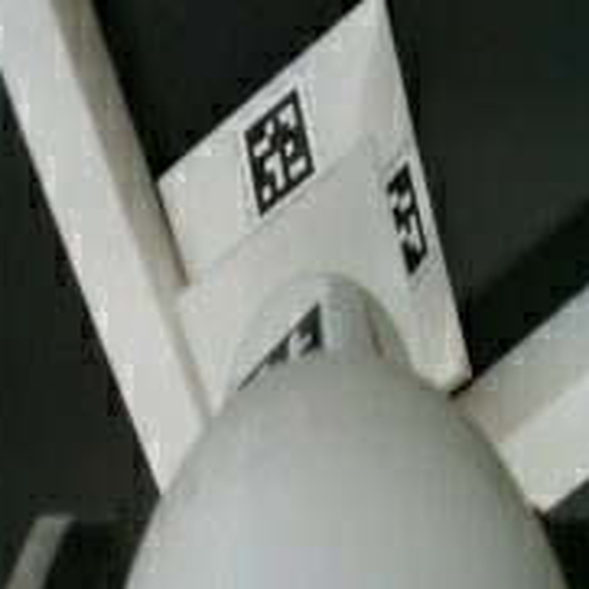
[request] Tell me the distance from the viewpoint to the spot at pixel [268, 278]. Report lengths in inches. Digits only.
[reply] 5.2
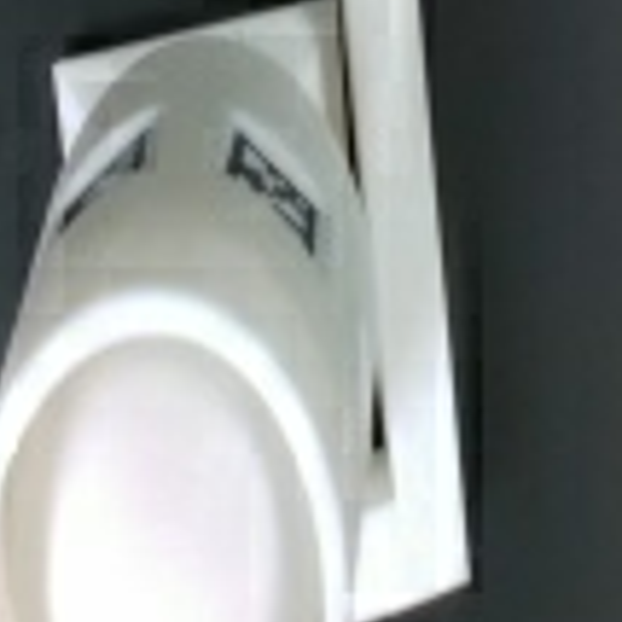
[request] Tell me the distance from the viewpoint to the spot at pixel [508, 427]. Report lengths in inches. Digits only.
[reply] 12.1
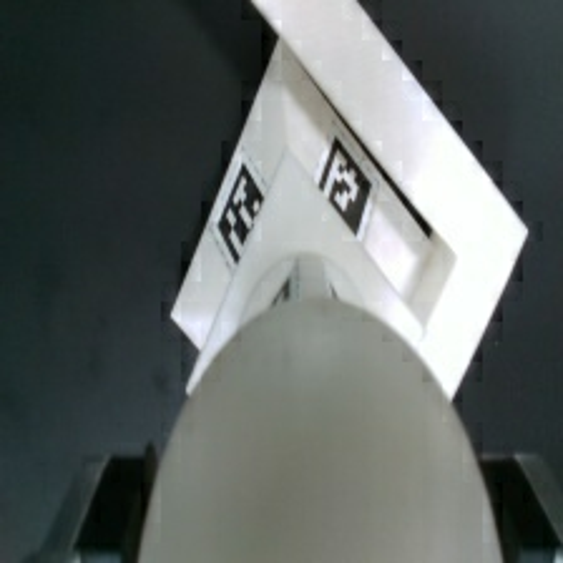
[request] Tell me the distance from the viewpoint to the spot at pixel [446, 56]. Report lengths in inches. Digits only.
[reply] 7.0
